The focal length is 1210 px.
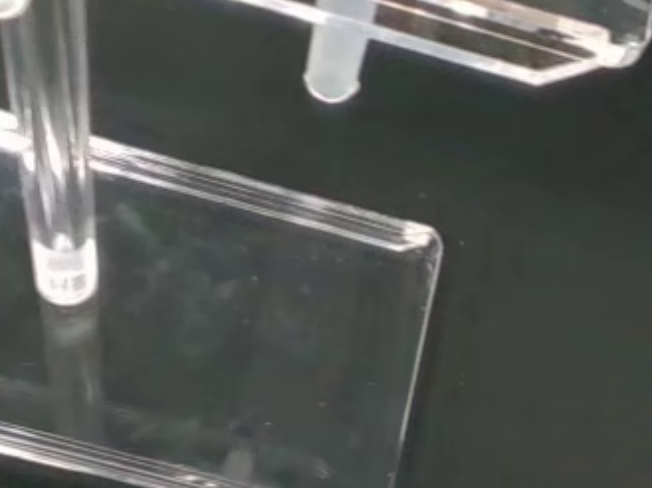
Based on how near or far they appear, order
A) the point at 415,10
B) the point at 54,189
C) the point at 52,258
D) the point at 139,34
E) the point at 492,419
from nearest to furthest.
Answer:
the point at 415,10 < the point at 54,189 < the point at 52,258 < the point at 492,419 < the point at 139,34

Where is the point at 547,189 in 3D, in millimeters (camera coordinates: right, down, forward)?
(70, -17, 379)

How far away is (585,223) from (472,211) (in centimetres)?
3.6

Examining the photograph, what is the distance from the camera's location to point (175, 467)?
314 mm

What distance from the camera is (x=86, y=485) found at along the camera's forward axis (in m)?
0.310

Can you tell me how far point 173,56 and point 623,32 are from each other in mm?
239

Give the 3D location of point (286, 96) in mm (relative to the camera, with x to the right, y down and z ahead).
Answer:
(-12, -46, 383)

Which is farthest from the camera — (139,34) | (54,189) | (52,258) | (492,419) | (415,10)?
(139,34)

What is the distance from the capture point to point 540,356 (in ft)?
1.143

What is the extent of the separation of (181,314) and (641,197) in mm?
151

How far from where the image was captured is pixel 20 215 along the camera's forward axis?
345 millimetres

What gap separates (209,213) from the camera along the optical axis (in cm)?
35.5

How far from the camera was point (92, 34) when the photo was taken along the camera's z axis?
0.385 m

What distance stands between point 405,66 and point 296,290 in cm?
9.3

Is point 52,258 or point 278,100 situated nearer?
point 52,258

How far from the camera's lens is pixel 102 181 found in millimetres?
355

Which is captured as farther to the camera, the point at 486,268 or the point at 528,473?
the point at 486,268

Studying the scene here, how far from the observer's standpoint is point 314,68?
0.768ft

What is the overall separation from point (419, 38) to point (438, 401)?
18.3cm

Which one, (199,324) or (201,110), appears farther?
(201,110)

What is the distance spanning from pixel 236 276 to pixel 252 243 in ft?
0.040

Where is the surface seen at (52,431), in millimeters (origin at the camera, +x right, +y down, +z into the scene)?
(-71, 49, 315)

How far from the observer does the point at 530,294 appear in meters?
0.359
